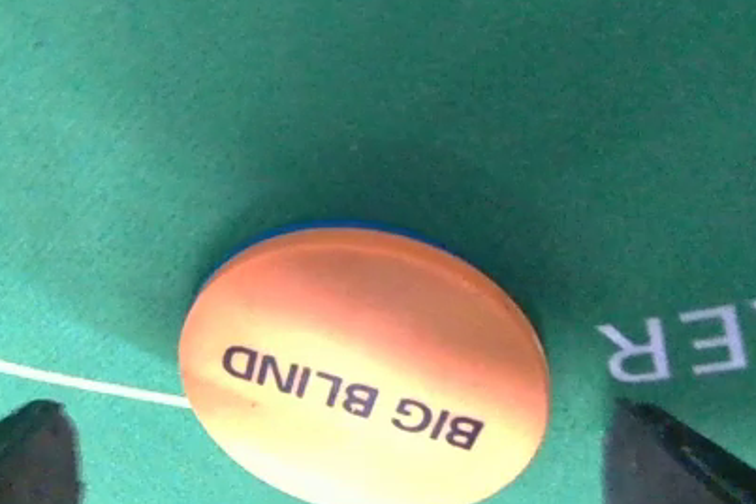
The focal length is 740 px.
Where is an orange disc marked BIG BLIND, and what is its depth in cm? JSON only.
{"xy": [363, 371], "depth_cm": 9.3}
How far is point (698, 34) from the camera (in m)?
0.071
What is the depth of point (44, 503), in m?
0.078
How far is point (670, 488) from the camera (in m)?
0.073
